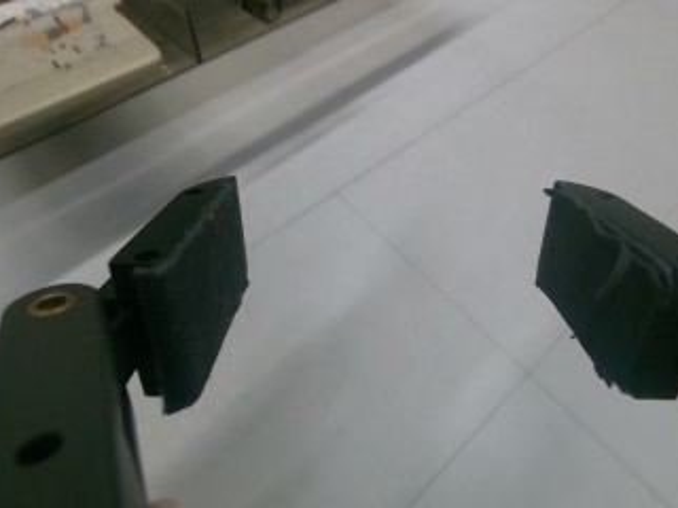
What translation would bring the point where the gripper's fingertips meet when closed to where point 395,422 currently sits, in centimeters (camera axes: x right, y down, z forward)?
(0.7, 5.5, 3.1)

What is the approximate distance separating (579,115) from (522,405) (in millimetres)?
135

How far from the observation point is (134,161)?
18.1 cm

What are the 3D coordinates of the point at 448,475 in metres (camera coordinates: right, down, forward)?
(0.032, 0.064, 0.131)

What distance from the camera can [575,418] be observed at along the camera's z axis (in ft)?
0.46

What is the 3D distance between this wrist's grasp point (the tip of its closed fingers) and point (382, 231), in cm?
5.8

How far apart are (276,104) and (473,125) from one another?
8.4 centimetres

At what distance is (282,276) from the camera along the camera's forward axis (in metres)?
0.16

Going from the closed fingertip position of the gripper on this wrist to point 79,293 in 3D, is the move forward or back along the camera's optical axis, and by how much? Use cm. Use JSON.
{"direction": "back", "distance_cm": 3.5}

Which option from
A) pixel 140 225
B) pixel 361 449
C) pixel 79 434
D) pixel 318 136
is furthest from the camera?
pixel 318 136

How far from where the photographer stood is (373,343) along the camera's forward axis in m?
0.15

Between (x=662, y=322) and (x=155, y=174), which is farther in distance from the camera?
(x=155, y=174)

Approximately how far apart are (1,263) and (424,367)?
146 mm

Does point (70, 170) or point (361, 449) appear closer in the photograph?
point (361, 449)

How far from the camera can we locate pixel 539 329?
15.2 centimetres

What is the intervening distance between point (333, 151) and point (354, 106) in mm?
27

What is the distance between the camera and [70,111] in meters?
0.14

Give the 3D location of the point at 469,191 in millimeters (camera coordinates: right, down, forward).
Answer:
(50, -24, 175)

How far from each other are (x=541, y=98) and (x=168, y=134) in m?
0.16

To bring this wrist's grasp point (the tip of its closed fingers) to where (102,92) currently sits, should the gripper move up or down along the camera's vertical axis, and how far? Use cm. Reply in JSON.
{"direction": "up", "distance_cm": 4.5}

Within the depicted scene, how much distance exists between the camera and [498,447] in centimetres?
13.5

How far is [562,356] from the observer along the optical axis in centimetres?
14.8

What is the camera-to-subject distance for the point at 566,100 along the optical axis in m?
0.20

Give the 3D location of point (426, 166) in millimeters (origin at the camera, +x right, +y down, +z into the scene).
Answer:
(35, -35, 180)

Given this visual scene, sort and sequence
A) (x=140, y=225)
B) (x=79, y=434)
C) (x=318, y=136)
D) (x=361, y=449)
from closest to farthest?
(x=79, y=434) < (x=361, y=449) < (x=140, y=225) < (x=318, y=136)

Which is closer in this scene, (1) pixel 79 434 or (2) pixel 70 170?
(1) pixel 79 434
